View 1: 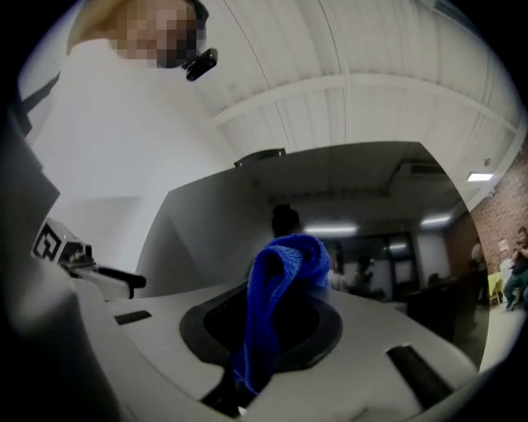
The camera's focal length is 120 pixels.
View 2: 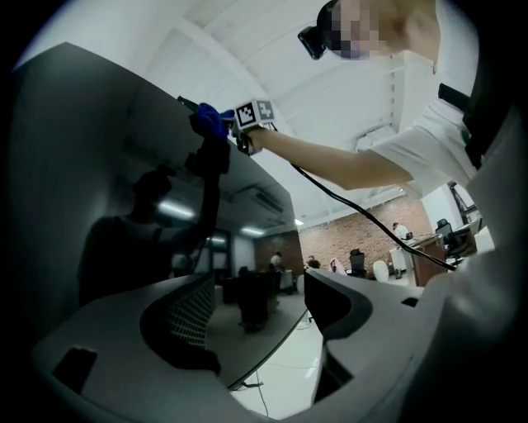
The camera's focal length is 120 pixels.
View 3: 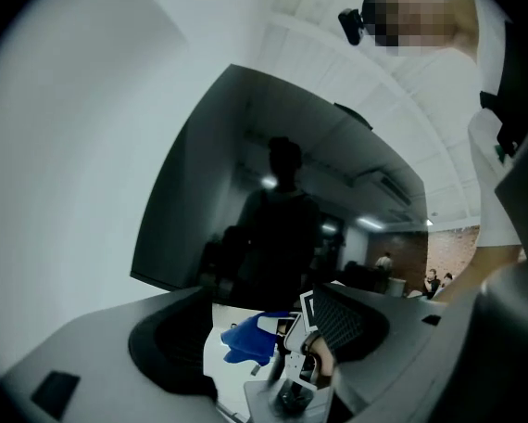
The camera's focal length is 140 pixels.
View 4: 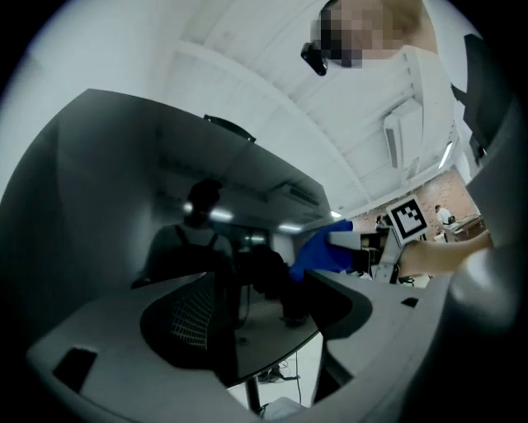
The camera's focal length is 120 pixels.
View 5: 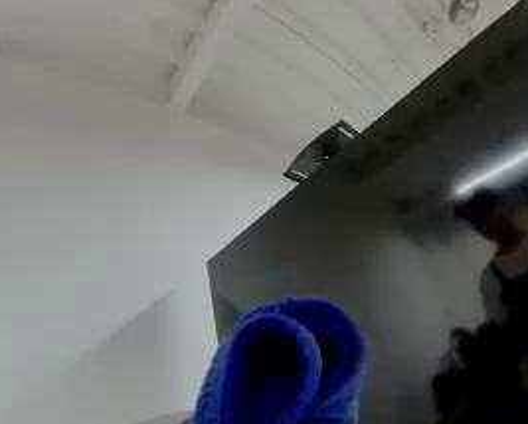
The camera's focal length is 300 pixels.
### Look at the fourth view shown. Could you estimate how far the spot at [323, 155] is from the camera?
Roughly 83.7 inches from the viewpoint.

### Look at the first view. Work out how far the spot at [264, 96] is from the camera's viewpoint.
Around 39.7 inches.

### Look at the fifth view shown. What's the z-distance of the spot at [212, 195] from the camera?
Approximately 63.4 inches.

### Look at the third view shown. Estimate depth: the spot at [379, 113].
Estimated at 48.7 inches.

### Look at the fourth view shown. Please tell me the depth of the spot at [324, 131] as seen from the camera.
Somewhere near 65.6 inches.

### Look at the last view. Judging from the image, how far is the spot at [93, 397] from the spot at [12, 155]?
I'd say 39.8 inches.

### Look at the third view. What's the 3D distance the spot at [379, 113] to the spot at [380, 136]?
Around 15.9 inches, point to point.

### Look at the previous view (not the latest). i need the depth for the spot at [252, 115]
It's about 55.0 inches away.

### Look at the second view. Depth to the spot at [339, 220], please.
About 188.3 inches from the camera.

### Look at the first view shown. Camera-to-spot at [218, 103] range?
Approximately 46.8 inches.

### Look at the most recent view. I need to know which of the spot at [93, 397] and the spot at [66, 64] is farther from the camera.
Farther: the spot at [66, 64]

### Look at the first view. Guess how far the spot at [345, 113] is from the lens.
It's 43.0 inches away.

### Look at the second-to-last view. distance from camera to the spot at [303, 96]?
Roughly 47.5 inches.

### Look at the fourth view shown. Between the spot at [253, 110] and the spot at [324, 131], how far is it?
Just about 44.7 inches.

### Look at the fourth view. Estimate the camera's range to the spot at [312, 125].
It's about 58.5 inches away.

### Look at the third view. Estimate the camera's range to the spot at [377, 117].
It's about 52.2 inches away.

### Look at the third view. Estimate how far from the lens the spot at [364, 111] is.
The spot at [364, 111] sits about 52.1 inches away.

